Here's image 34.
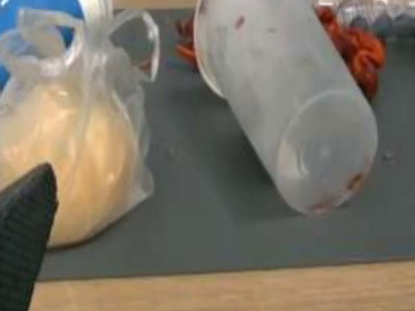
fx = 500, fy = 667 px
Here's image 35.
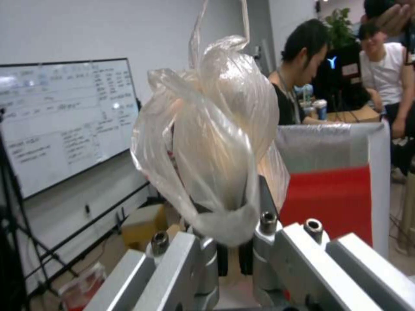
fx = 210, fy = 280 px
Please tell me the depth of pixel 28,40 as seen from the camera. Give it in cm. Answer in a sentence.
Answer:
From the viewpoint of this photo, pixel 28,40 is 192.2 centimeters away.
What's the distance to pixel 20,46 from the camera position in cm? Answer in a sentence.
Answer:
Pixel 20,46 is at a depth of 187.6 centimeters.
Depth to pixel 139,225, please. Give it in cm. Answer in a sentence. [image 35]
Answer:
Judging by eye, pixel 139,225 is 187.0 centimeters from the camera.
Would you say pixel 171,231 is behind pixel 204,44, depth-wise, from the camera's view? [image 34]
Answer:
No
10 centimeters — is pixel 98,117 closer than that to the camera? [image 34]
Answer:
No
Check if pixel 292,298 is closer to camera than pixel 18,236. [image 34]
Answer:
No
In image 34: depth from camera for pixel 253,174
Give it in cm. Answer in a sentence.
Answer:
The distance from the camera to pixel 253,174 is 29.5 centimeters.
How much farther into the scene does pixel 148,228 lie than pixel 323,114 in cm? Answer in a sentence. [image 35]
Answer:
From the viewpoint, pixel 148,228 is farther than pixel 323,114 by approximately 34.2 centimeters.
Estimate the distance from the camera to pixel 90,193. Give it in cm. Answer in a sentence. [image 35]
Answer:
The range from the camera to pixel 90,193 is 250.9 centimeters.
